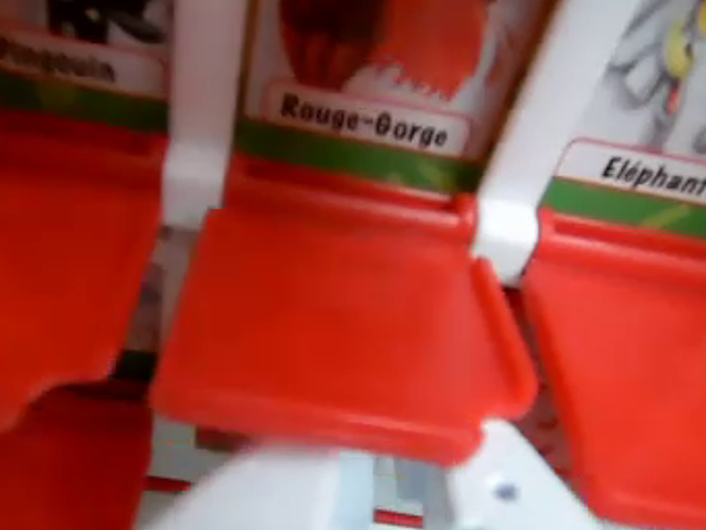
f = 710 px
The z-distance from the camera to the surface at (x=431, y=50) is 0.069 metres.
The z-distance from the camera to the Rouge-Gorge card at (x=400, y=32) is 0.068 metres.
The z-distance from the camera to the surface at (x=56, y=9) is 0.067 metres.
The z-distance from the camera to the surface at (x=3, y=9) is 0.067 metres.
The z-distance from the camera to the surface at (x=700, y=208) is 0.080 metres.
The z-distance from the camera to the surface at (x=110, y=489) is 0.084 metres.
